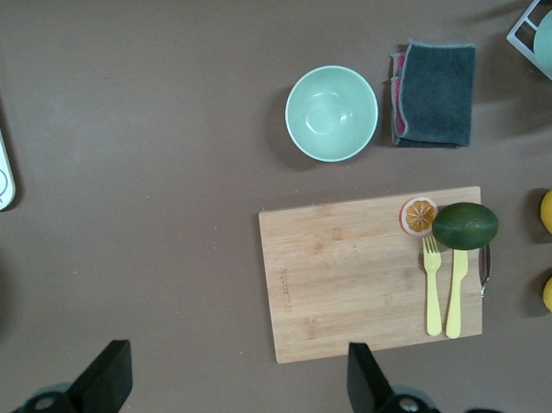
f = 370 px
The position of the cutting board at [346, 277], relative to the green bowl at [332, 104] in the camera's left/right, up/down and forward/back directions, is 1.1 inches to the right, 9.7 inches down and 1.7 inches forward.
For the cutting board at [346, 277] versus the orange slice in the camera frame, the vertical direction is down.
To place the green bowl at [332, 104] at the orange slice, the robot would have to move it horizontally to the right in the image.
